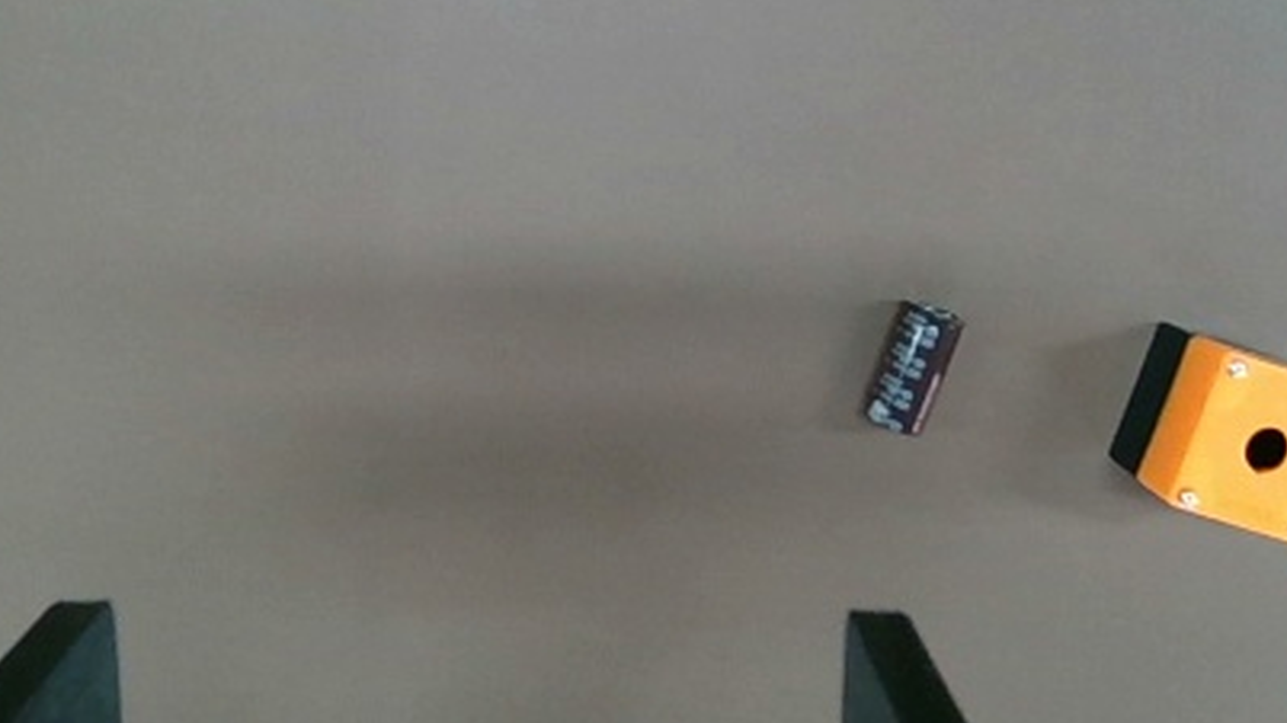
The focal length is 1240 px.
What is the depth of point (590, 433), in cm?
62.7
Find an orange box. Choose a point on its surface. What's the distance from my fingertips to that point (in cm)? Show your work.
Where the fingertips would meet: at (493, 641), depth ≈ 16.4 cm
Orange box: at (1237, 436), depth ≈ 57.4 cm
Forward = object depth − fingertip depth = 57.4 − 16.4 = 41.0 cm
Right of the fingertips ≈ 32.0 cm
Down from the fingertips ≈ 5.5 cm
Distance = √(forward² + right² + down²) = √(41.0² + 32.0² + 5.5²) = 52.3 cm
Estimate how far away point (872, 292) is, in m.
0.62
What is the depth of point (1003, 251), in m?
0.62
